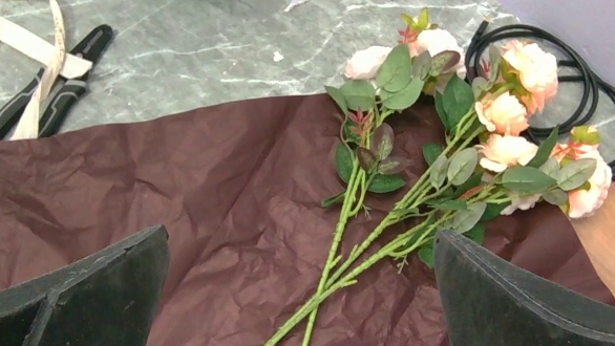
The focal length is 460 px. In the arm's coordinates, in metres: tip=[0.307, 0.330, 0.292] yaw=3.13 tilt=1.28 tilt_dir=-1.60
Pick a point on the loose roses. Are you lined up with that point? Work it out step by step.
Loose roses: pixel (451, 141)
Where the gripper would land if lowered straight down: (293, 324)
Gap right in the picture ~ 0.151 m
Gap up in the picture ~ 0.171 m
Picture right, in the arm's axes = (cos(yaw), sin(yaw)) = (cos(3.13), sin(3.13)) = (-1.000, 0.012)
Picture up, in the arm's axes = (-sin(yaw), cos(yaw)) = (-0.012, -1.000)
Move = gap right * picture right + gap up * picture up = 0.151 * (-1.000, 0.012) + 0.171 * (-0.012, -1.000) = (-0.153, -0.169) m
Target = tip + move = (0.307, 0.330) + (-0.153, -0.169) = (0.154, 0.161) m
Length of the move = sqrt((-0.153)**2 + (-0.169)**2) = 0.228 m
Lined up (within 0.02 m)? 0.228 >= 0.02, so no
